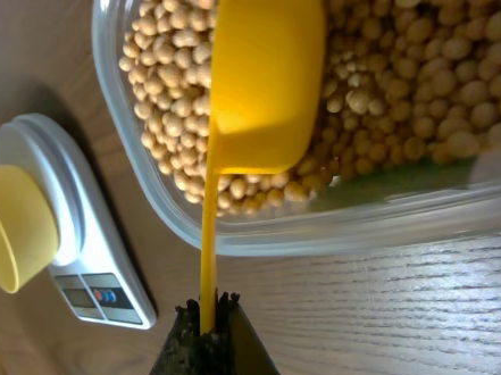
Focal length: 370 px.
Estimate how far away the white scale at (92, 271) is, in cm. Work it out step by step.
Real size ≈ 21.5 cm
Opposite edges: (18, 117), (123, 326)
Apparent size = sqrt((123 - 18)^2 + (326 - 117)^2) = 234 px
Distance = focal length * real size / apparent size = 370 * 21.5 / 234 = 34.0 cm
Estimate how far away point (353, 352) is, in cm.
20.4
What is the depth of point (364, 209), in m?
0.10
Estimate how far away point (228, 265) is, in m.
0.25
